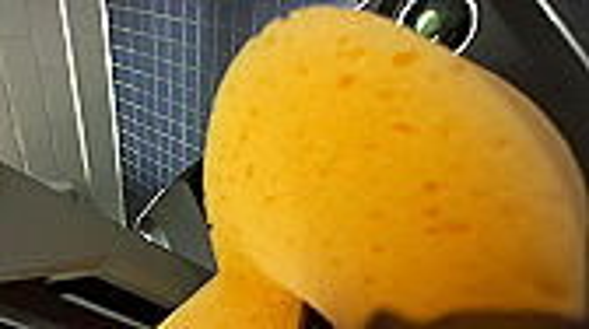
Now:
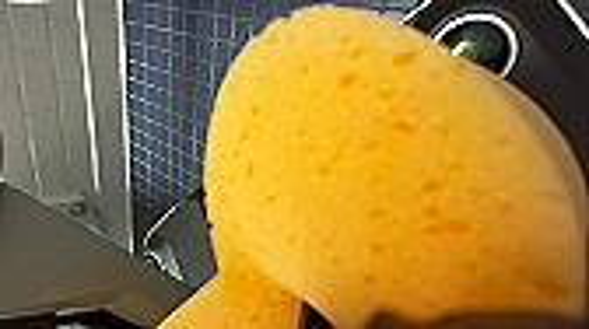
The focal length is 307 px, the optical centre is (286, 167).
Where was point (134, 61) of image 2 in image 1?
[120, 47]
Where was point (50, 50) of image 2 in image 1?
[32, 36]
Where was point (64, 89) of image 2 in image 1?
[49, 75]
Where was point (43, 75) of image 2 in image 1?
[26, 61]
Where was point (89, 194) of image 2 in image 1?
[79, 182]
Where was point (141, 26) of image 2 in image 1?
[125, 10]
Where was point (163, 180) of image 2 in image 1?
[152, 166]
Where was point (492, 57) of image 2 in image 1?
[455, 26]
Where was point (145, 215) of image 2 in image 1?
[136, 201]
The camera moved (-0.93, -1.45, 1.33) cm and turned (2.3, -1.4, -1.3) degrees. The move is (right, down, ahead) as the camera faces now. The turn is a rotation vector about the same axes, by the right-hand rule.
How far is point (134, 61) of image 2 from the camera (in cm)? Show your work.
In image 1: (120, 47)
Lens distortion: small
Without the rotation = (120, 47) rotated by (-2.3, 1.4, 1.3) degrees = (134, 59)
Parallax in y = 59 − 61 = -2 px, too small to triangulate
Depth by eye ≈ 85.7 cm
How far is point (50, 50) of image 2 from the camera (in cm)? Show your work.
In image 1: (32, 36)
Lens distortion: small
Without the rotation = (32, 36) rotated by (-2.3, 1.4, 1.3) degrees = (51, 47)
Parallax in y = 47 − 50 = -3 px, too small to triangulate
Depth by eye ≈ 75.7 cm
